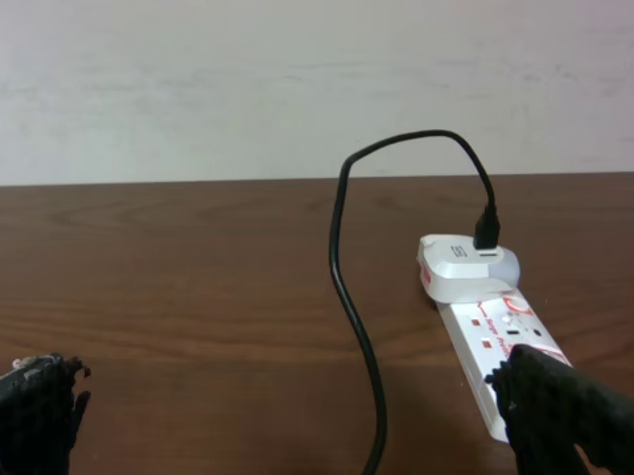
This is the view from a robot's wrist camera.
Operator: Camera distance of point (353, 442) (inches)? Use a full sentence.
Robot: In camera coordinates, point (353, 442) has a depth of 10.6 inches.
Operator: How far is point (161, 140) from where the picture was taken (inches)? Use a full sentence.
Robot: Relative to the camera, point (161, 140) sits at a depth of 23.3 inches.
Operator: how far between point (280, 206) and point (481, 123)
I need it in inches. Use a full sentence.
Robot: Point (280, 206) and point (481, 123) sit about 11.6 inches from each other.
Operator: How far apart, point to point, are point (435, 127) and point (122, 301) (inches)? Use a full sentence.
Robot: Measured point to point, point (435, 127) and point (122, 301) are 17.9 inches apart.
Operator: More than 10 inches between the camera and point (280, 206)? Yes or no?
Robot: yes
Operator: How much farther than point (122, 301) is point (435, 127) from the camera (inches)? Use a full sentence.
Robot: Along the depth axis, point (435, 127) lies beyond point (122, 301) by 8.4 inches.
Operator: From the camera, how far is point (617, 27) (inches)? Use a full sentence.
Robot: The camera is separated from point (617, 27) by 21.3 inches.
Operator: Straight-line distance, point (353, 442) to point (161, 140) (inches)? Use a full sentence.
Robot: Point (353, 442) and point (161, 140) are 19.1 inches apart.
